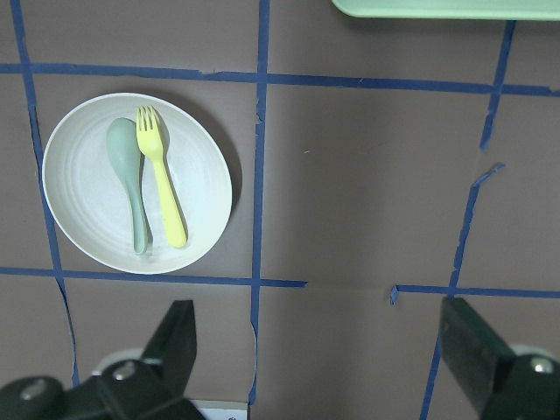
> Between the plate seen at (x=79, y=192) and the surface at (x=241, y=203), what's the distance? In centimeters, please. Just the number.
17.6
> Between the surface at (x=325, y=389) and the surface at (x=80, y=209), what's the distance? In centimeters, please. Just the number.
38.4
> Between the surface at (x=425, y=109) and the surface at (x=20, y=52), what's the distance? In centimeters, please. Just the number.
41.4
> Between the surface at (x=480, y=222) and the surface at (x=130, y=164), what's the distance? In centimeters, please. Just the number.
39.0
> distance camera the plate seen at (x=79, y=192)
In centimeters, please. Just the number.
44.6
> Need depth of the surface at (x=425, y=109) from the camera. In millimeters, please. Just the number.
424
